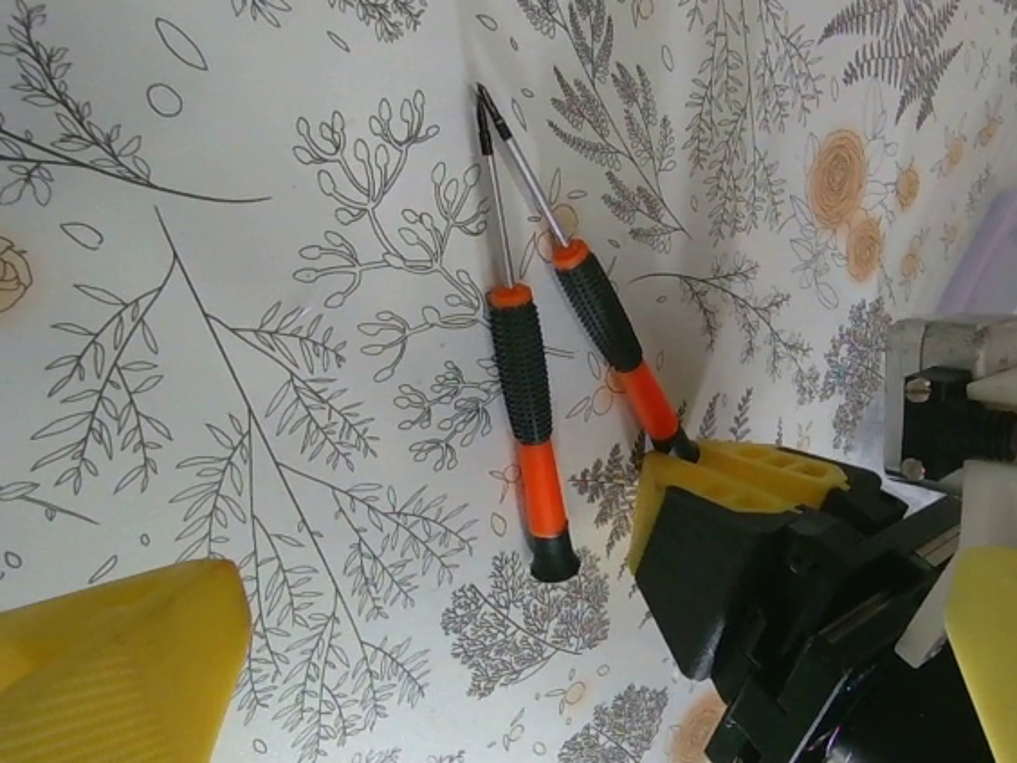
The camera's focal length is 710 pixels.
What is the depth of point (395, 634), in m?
0.202
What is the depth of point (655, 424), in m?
0.237
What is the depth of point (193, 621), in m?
0.083
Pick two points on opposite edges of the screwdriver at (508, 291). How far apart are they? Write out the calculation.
Physical span: about 14.6 cm
Endpoints: (477, 103), (557, 582)
Span in the image = sqrt((557 - 477)^2 + (582 - 103)^2) = 486 px
